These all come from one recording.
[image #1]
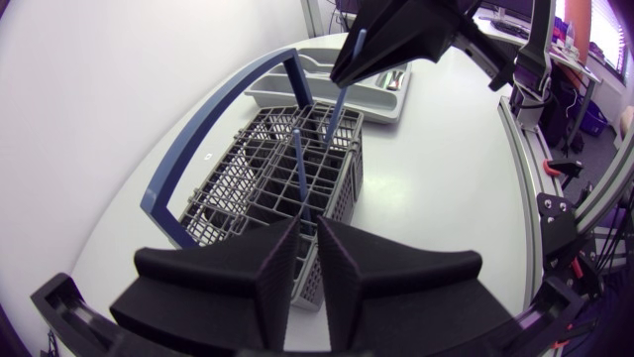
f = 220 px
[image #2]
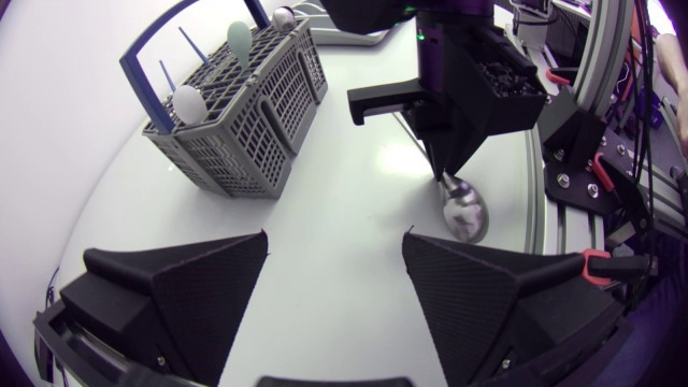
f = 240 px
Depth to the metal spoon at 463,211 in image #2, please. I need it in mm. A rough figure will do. 188 mm
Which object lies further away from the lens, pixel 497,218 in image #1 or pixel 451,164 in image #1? pixel 451,164 in image #1
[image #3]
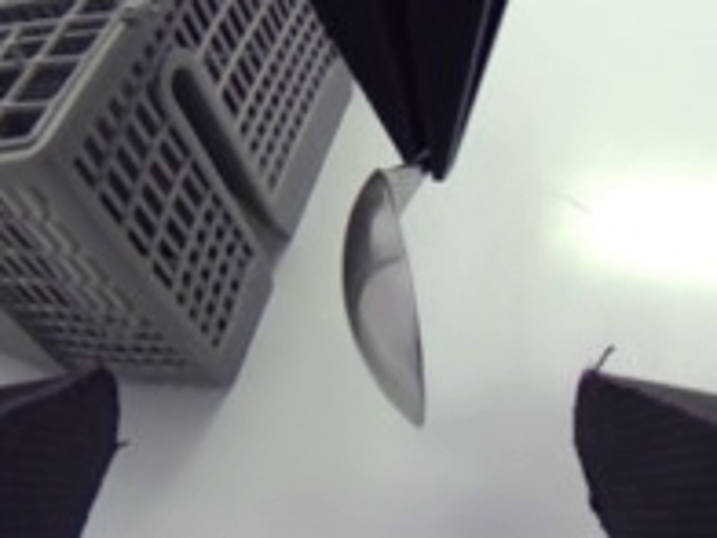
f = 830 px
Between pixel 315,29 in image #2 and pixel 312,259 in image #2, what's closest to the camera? pixel 312,259 in image #2
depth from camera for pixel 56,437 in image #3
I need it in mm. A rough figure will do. 91 mm
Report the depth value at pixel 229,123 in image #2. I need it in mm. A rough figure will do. 177 mm
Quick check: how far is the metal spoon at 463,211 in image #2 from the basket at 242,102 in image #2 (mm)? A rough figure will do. 210 mm
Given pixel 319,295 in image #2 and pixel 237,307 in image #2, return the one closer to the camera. pixel 237,307 in image #2
